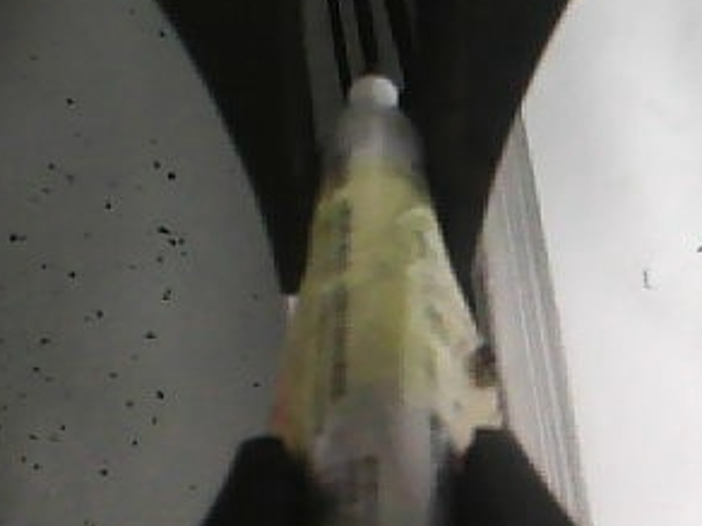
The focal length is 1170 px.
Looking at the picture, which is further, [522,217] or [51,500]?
[51,500]

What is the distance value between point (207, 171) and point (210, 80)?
3.354 ft

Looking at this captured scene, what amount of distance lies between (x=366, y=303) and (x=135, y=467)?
99.5 cm

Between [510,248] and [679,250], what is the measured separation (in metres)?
0.047

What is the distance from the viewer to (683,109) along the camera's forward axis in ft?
0.969

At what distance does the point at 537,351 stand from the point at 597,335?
0.058 feet

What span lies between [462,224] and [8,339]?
3.216ft

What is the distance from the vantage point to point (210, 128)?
115.3cm

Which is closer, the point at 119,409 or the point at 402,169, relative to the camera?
the point at 402,169

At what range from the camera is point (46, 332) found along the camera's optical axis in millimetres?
1086

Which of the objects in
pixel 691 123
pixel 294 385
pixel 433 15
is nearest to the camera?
pixel 294 385

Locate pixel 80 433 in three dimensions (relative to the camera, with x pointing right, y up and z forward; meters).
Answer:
(-0.243, -0.153, 1.077)

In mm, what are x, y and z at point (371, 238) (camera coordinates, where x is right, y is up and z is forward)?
(2, 3, 135)

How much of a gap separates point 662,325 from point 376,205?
0.176m

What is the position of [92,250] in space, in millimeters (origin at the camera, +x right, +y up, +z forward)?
(-242, 12, 1108)

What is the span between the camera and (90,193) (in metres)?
1.117

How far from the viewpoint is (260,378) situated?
1122 mm

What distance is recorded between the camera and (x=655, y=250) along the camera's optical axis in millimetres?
298

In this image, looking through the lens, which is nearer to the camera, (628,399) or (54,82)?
(628,399)

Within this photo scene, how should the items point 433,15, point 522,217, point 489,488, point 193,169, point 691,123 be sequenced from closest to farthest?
point 489,488, point 433,15, point 691,123, point 522,217, point 193,169

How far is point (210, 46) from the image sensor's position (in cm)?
13.0

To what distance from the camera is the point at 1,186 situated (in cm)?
109.9

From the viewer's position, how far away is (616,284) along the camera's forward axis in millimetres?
304
